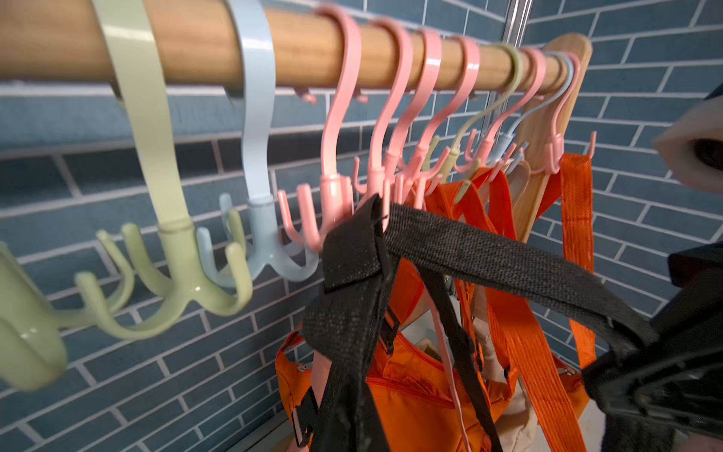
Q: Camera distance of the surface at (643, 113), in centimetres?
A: Along the camera's viewing axis, the surface at (643, 113) is 45.6 centimetres out.
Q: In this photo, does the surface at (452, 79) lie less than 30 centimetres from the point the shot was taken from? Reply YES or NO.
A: YES
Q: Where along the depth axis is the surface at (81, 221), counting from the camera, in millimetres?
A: The camera is separated from the surface at (81, 221) by 240 millimetres.
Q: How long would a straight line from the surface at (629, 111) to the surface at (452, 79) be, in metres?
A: The straight-line distance between the surface at (629, 111) and the surface at (452, 79) is 0.550 metres.
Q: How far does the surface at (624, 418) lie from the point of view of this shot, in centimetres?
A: The distance between the lens and the surface at (624, 418) is 12.0 centimetres.
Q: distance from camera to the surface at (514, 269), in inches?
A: From the viewpoint of this photo, the surface at (514, 269) is 3.7 inches away.
